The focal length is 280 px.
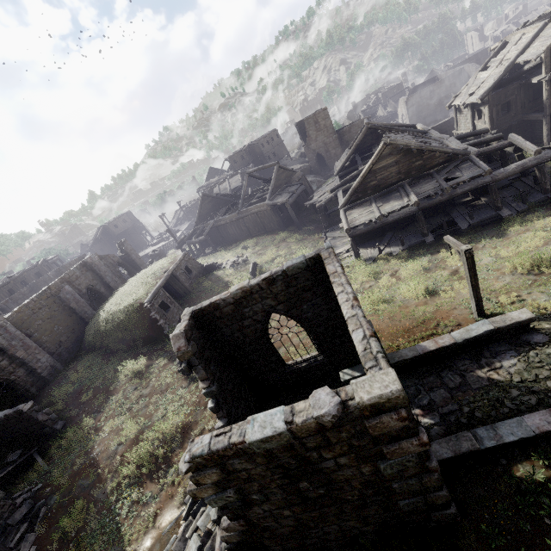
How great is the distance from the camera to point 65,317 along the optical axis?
2150cm

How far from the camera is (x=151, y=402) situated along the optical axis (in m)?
14.6

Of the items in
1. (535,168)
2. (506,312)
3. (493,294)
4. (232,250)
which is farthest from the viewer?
(232,250)

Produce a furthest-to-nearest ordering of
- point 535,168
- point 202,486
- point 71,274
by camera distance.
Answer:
point 71,274, point 535,168, point 202,486

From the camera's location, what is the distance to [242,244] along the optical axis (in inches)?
1256

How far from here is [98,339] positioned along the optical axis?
773 inches

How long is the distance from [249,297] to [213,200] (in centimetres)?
3535

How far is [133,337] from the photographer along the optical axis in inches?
747

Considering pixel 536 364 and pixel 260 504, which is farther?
pixel 536 364

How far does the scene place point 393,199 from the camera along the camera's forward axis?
18688 millimetres

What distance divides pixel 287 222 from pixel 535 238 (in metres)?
22.0

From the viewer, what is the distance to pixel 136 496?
10.5 meters

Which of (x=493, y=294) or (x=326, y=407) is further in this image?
(x=493, y=294)

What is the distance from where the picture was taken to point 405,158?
1833cm

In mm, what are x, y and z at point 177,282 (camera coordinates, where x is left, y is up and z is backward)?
(8197, -614, -23109)

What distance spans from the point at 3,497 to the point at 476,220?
2780 cm

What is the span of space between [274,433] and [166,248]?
51.9m

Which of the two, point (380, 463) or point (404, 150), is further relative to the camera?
point (404, 150)

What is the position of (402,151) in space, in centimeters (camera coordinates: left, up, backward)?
(-822, 806, -1784)

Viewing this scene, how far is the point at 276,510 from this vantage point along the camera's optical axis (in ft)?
19.4

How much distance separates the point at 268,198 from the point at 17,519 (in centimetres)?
2788

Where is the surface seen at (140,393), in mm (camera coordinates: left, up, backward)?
(7527, -6565, -15391)

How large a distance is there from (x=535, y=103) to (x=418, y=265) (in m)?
20.9
